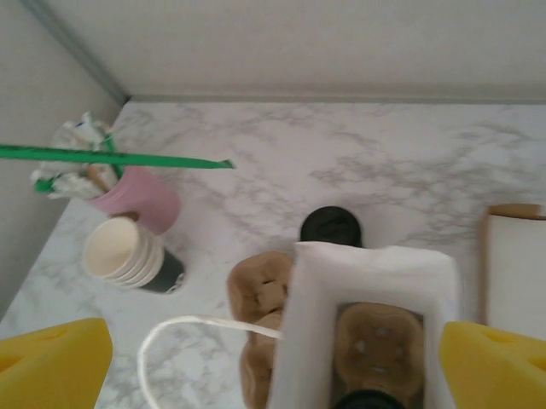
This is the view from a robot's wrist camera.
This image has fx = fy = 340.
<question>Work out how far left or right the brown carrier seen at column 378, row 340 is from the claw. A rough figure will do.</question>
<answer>5 in to the right</answer>
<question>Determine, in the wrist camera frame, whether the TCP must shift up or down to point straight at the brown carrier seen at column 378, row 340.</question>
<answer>down</answer>
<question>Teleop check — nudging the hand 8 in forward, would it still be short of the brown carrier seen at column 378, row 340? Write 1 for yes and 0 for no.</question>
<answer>1</answer>
